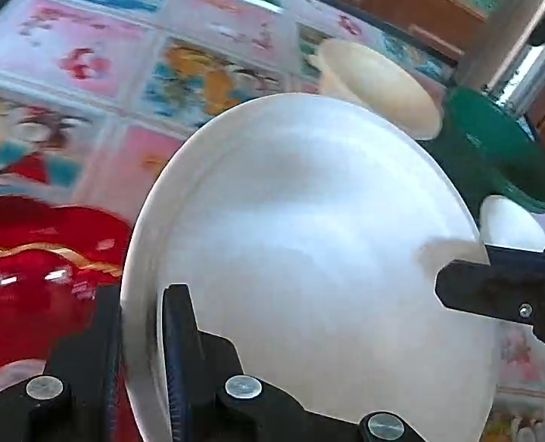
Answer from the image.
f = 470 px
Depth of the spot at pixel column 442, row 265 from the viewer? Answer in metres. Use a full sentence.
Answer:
The distance between the lens and the spot at pixel column 442, row 265 is 0.183 m.
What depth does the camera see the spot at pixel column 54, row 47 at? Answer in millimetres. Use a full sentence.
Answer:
The camera sees the spot at pixel column 54, row 47 at a depth of 350 mm.
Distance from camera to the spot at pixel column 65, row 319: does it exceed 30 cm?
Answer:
no
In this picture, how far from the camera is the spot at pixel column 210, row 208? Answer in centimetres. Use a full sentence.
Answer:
The spot at pixel column 210, row 208 lies at roughly 15.2 cm from the camera.
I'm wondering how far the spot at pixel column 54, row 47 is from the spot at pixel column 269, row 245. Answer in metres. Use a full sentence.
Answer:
The actual distance between the spot at pixel column 269, row 245 and the spot at pixel column 54, row 47 is close to 0.299 m.
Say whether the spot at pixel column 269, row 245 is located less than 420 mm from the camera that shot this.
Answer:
yes
